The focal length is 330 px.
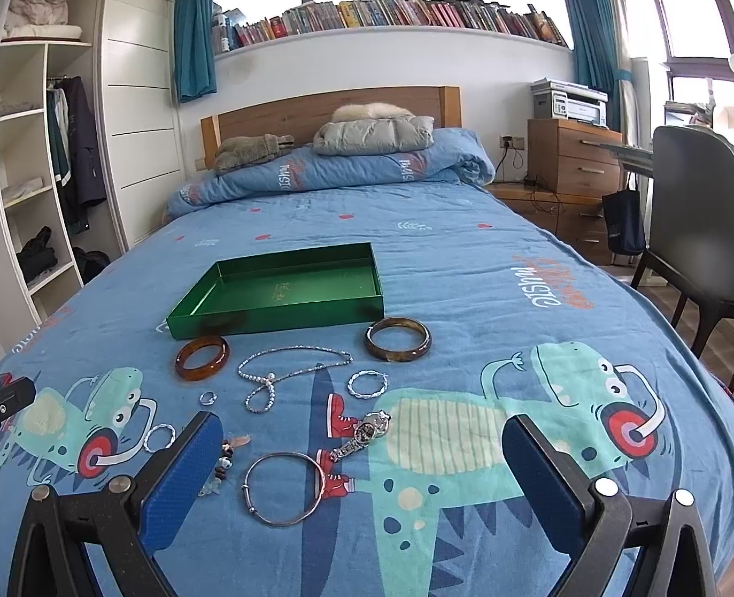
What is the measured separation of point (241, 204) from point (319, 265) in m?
0.973

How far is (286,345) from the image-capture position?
0.382 metres

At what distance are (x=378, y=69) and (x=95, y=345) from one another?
75.46 inches

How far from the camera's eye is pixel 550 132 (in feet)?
4.735

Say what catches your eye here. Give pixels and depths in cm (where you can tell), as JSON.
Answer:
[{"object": "chair", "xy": [697, 221]}, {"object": "green tray", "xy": [259, 323], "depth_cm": 40.6}, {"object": "thin silver bangle", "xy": [283, 489]}, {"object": "beaded charm", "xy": [224, 465]}, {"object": "bead necklace", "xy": [291, 368]}, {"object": "watch", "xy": [363, 433], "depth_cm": 26.5}]

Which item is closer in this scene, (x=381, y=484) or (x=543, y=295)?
(x=381, y=484)

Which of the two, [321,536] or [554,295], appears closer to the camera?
[321,536]

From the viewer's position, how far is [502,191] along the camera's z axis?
1552mm

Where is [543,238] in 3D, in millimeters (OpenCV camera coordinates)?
(422, -149, 702)

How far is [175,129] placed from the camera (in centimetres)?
170.2

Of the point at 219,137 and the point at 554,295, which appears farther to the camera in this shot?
the point at 219,137

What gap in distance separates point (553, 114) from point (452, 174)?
79.1 centimetres

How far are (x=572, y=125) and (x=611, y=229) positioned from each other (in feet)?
1.944

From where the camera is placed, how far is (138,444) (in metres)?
0.256

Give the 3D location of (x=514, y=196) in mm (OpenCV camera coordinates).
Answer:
(762, -541, 1538)

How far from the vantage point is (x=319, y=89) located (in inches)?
65.01

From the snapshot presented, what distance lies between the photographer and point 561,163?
1.439m

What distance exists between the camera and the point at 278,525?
193 mm
